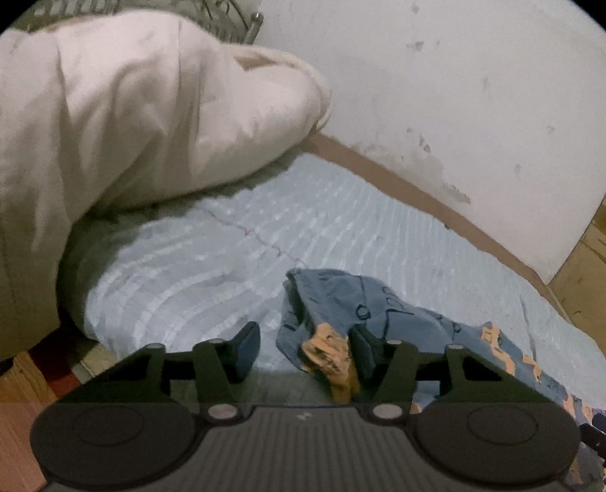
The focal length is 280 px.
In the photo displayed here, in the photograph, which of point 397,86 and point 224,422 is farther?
point 397,86

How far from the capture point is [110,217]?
0.601 feet

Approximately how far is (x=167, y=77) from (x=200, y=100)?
0.238 feet

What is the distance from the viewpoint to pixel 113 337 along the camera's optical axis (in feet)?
0.426

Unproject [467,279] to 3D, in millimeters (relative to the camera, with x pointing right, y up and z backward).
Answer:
(274, -30, -428)

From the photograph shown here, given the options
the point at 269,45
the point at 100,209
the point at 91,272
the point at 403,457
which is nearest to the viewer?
the point at 403,457

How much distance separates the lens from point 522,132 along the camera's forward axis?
100.9 centimetres

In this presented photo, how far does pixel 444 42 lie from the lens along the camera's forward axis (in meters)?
0.972

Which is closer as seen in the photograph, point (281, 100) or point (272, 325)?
point (272, 325)

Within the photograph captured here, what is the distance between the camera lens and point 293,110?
386mm

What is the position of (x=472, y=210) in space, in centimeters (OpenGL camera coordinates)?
(86.8, 27.0, -128.8)

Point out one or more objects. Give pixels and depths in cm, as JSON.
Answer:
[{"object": "cream duvet", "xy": [132, 125], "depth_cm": 12.8}]

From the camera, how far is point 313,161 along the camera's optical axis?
0.597m

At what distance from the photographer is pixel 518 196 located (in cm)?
115.2

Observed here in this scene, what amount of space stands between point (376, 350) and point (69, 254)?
0.194 metres

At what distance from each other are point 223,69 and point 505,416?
0.327m

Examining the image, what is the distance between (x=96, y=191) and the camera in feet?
0.421
